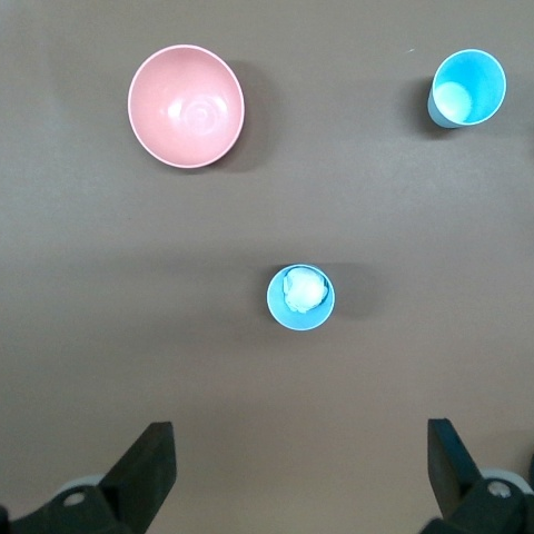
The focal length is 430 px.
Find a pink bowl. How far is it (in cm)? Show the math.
Position in the image: (186, 99)
Edges: (186, 45), (186, 167)
Size in pixels = 167 - 45 = 122 px
Physical size ~ 13.6 cm
Depth = focal length * physical size / size in pixels = 430 * 13.6 / 122 = 47.9 cm
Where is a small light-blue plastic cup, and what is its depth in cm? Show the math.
Position in the image: (314, 317)
Edges: (267, 297), (334, 297)
Size in pixels = 334 - 267 = 67 px
Physical size ~ 8.3 cm
Depth = focal length * physical size / size in pixels = 430 * 8.3 / 67 = 53.3 cm
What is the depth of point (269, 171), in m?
0.55
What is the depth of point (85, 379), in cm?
59.9
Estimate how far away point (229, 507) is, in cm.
62.3
